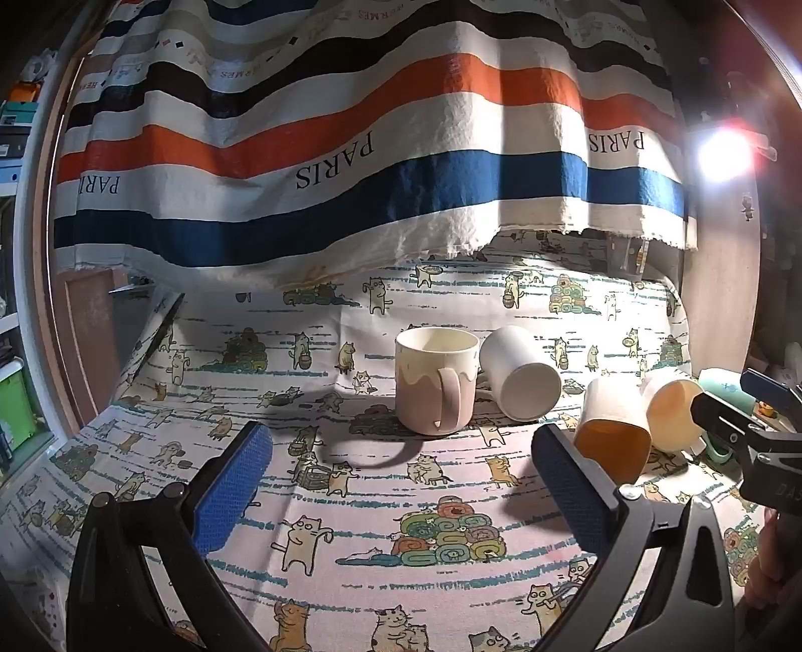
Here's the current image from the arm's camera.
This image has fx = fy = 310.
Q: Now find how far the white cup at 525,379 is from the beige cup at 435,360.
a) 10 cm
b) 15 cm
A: a
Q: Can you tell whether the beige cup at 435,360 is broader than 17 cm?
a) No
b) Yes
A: a
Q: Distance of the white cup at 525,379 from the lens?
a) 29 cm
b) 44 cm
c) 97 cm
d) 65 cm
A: a
